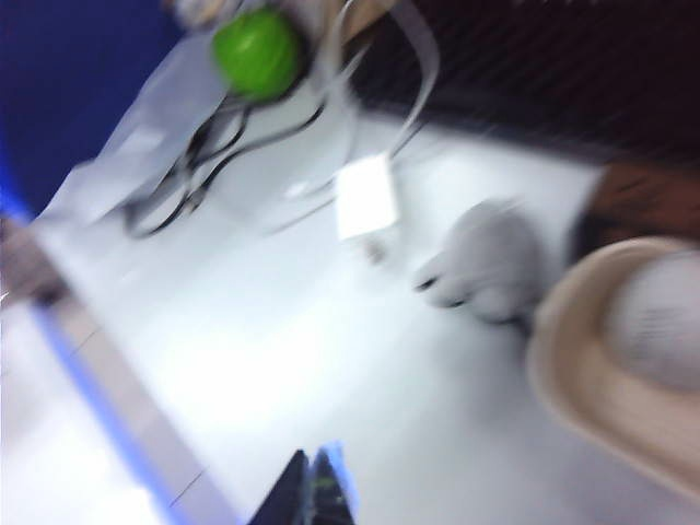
Would moving the gripper 0.06 metres in its pointing direction leave it still before the beige bowl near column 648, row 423? Yes or no?
yes
